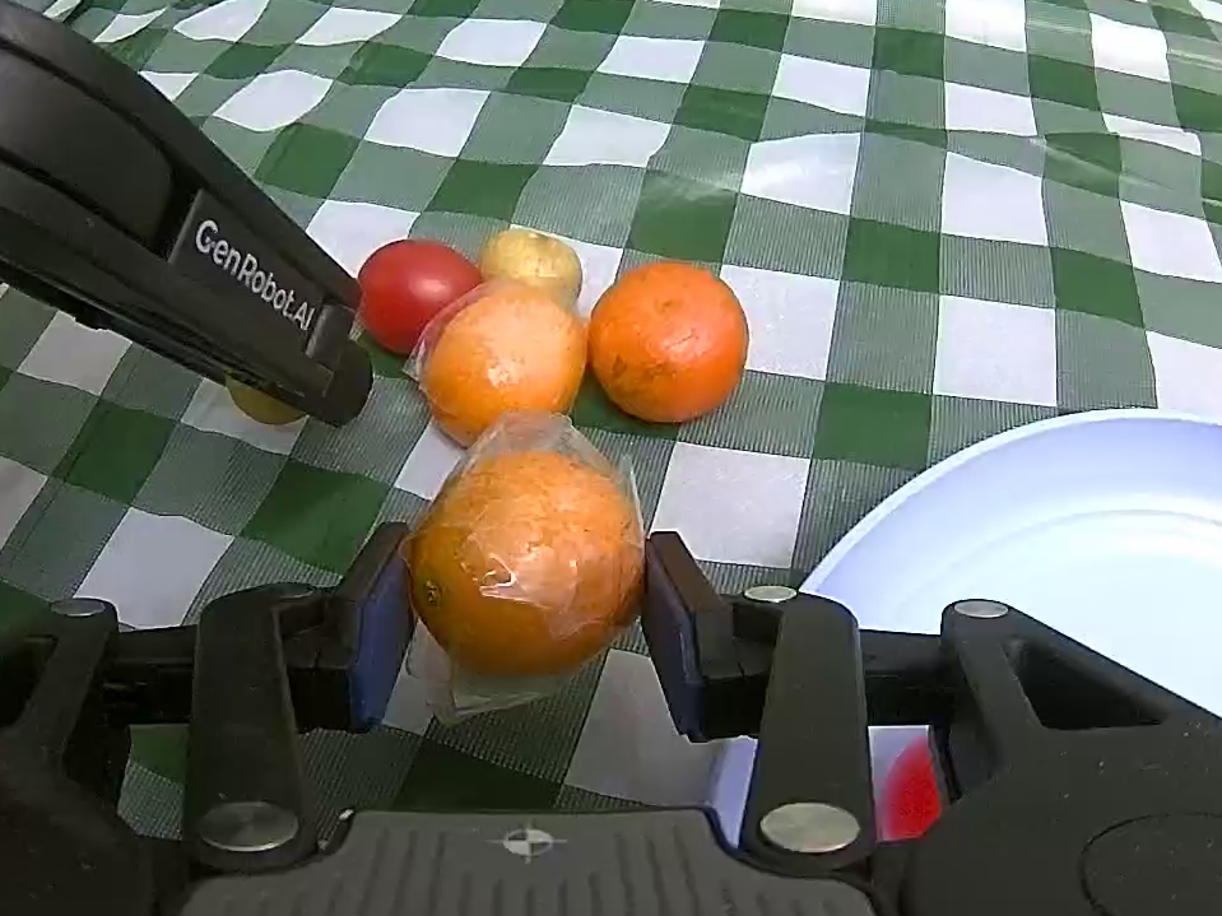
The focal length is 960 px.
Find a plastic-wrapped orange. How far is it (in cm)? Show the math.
Position in the image: (528, 556)
Endpoints: (408, 563), (641, 563)
Size in the image = 641 - 408 = 233 px
Real size: about 3.2 cm
Distance = focal length * real size / size in the image = 960 * 3.2 / 233 = 13.2 cm
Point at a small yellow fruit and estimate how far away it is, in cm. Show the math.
Position in the image: (528, 257)
Endpoints: (485, 244), (582, 280)
Size in the image = sqrt((582 - 485)^2 + (280 - 244)^2) = 103 px
Real size: about 2.6 cm
Distance = focal length * real size / size in the image = 960 * 2.6 / 103 = 24.2 cm
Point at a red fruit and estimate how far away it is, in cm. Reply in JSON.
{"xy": [408, 280], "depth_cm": 23.6}
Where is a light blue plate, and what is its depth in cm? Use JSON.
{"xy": [1193, 551], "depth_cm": 17.1}
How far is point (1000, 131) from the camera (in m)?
0.288
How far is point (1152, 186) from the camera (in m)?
0.258
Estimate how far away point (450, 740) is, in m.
0.171
